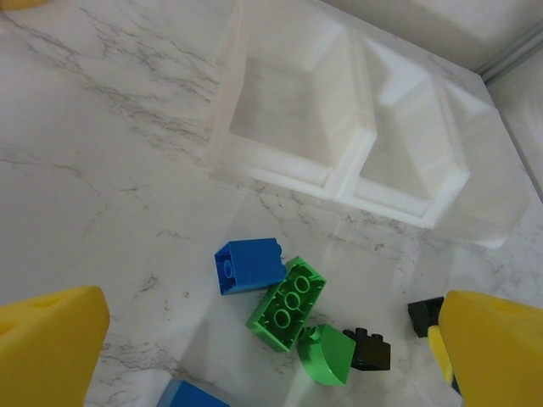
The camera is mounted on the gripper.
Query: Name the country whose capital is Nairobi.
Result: Kenya
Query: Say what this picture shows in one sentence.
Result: It shows a gripper's yellow fingers above a marble-patterned surface with scattered toy bricks and white plastic containers.
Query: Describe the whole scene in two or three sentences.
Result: Several toy building bricks in blue, green and black lie on a white, grey-veined marble-patterned surface. Behind them are white, open-topped plastic containers standing in a row. Yellow gripper fingers reach in from the left and right edges.
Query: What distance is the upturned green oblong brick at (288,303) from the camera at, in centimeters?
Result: 25.3 cm.
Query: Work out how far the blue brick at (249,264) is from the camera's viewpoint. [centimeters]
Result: 22.9 cm.
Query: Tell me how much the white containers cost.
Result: I can't tell their price from a photo.
